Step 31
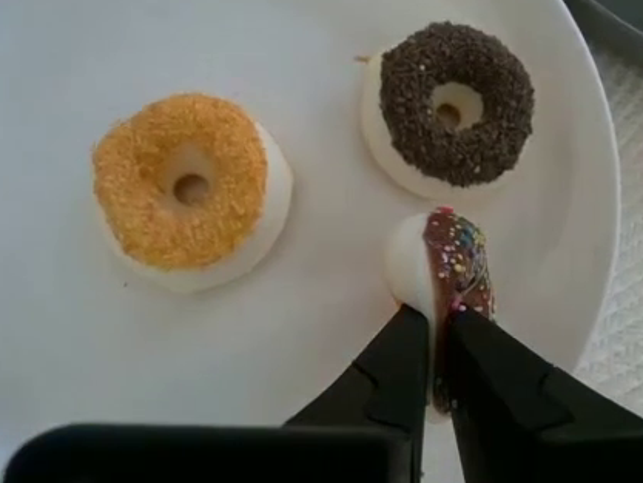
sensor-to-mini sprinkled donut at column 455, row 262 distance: 105 millimetres
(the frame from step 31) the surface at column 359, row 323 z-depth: 139 millimetres
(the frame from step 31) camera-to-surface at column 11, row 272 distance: 135 millimetres
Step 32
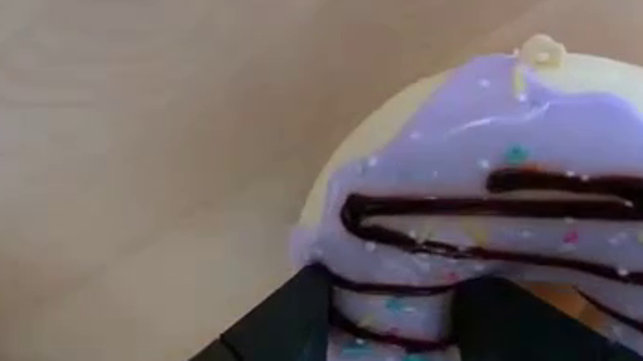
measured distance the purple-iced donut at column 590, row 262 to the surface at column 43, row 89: 104 millimetres
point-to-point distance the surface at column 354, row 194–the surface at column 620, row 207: 38 millimetres
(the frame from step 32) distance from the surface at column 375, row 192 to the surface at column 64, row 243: 76 millimetres
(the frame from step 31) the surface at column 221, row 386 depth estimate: 135 millimetres
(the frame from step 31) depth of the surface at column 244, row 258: 128 millimetres
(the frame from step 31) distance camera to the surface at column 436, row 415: 93 millimetres
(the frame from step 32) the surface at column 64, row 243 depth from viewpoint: 130 millimetres
